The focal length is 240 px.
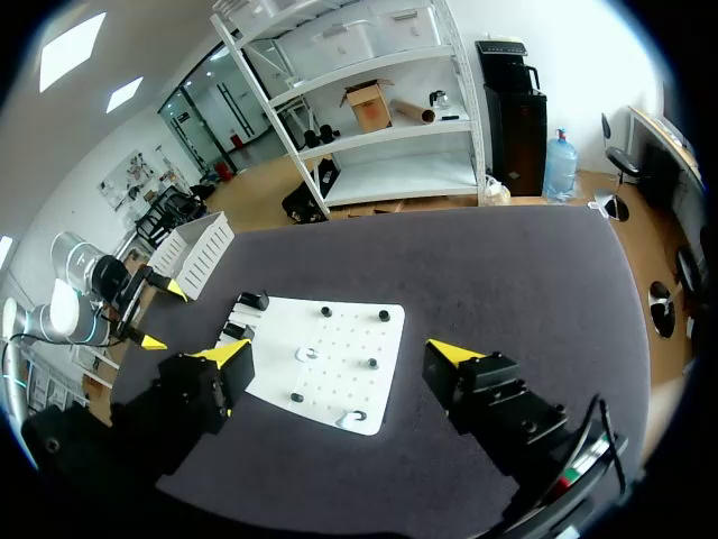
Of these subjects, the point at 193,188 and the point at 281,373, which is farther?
the point at 193,188

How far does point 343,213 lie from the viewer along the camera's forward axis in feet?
5.597

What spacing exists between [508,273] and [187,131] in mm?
4682

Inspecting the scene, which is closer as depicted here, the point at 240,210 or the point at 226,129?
the point at 240,210

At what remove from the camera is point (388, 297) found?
30.8 cm

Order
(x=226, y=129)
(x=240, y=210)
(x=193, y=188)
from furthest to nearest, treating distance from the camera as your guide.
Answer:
1. (x=193, y=188)
2. (x=226, y=129)
3. (x=240, y=210)

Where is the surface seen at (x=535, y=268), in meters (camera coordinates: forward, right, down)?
(0.239, 0.252, 0.009)

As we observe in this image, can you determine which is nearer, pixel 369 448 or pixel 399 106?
pixel 369 448

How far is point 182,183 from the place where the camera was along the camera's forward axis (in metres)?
3.739

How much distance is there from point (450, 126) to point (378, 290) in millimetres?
1124

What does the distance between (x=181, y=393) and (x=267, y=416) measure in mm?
259

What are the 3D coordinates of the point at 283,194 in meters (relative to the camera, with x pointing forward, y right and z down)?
(2.471, -0.676, -0.733)

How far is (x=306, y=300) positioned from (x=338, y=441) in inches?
8.33

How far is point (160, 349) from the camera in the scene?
16.22 inches

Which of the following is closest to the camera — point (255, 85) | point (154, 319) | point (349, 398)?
point (349, 398)

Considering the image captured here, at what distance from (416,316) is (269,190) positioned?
281.7 centimetres

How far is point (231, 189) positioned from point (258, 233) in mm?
3580

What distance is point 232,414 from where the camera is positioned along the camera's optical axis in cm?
26.3

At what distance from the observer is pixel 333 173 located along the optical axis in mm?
1918

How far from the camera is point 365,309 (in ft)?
0.985

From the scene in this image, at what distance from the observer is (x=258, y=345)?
1.061 ft

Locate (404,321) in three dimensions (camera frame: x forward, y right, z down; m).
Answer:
(0.276, 0.072, 0.073)

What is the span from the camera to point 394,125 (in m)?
1.168
